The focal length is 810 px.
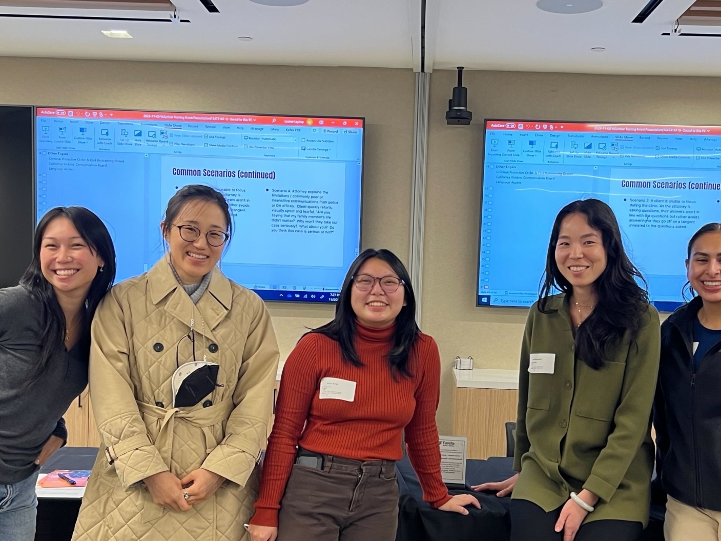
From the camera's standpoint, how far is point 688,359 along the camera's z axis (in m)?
2.13

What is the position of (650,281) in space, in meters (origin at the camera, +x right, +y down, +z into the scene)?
(1.76, 0.07, 4.85)

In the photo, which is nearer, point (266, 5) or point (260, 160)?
point (266, 5)

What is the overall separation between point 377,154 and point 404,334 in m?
2.92

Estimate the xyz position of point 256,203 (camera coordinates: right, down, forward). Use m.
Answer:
(-0.63, -0.40, 4.98)

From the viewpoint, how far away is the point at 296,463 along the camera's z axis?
2186 millimetres

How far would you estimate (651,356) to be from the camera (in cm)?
210

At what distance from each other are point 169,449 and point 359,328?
0.60m

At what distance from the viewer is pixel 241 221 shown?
4973 millimetres

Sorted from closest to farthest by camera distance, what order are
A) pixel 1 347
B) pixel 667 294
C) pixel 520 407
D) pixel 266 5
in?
pixel 1 347
pixel 520 407
pixel 266 5
pixel 667 294

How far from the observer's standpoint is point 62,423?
2.28 m

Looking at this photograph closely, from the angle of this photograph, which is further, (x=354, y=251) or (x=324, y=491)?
(x=354, y=251)

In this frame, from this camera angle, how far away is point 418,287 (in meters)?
5.02

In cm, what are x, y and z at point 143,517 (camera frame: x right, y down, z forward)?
(-56, 64, 206)

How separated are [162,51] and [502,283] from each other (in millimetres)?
2424

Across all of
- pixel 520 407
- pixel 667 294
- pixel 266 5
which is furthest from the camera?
pixel 667 294

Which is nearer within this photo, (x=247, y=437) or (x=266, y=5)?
(x=247, y=437)

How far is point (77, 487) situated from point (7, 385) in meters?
0.64

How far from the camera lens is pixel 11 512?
209 cm

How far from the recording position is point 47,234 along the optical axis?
208cm

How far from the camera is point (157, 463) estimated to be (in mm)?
2029

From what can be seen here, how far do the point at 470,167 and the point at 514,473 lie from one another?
2677mm

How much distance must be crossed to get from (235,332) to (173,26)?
8.71 ft
